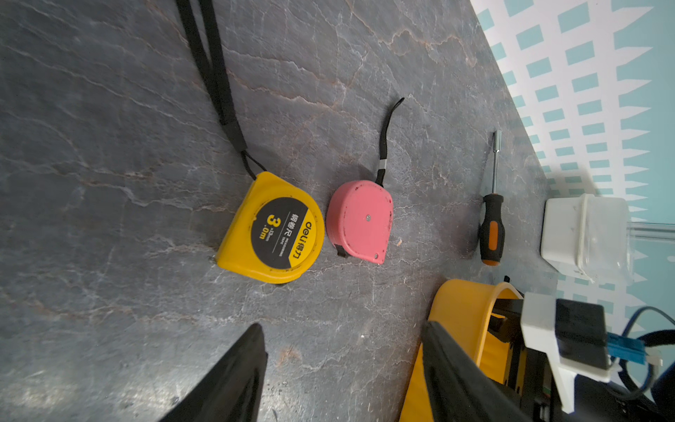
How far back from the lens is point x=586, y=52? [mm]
357
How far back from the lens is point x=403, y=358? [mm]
250
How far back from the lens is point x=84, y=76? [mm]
107
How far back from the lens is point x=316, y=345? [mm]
184
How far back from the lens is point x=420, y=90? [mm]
260
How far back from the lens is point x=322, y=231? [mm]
153
